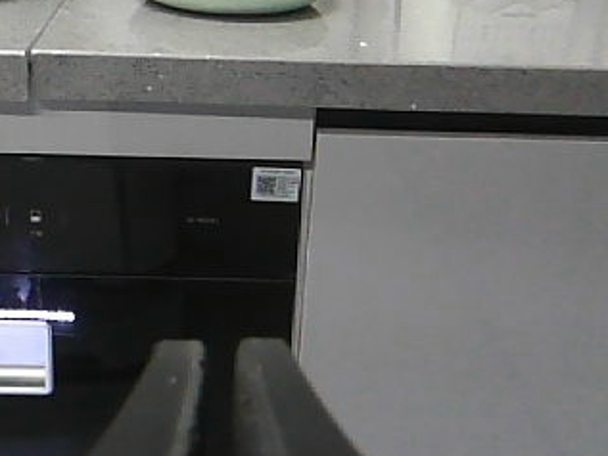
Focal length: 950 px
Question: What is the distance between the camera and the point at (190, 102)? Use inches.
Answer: 29.0 in

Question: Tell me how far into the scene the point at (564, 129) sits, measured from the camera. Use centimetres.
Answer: 78.6 cm

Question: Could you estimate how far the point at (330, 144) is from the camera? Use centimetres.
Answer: 76.9 cm

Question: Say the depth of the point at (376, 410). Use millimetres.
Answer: 891 mm

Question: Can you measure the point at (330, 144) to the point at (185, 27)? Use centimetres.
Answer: 16.2 cm

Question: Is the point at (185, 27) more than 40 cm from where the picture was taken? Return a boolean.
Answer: true

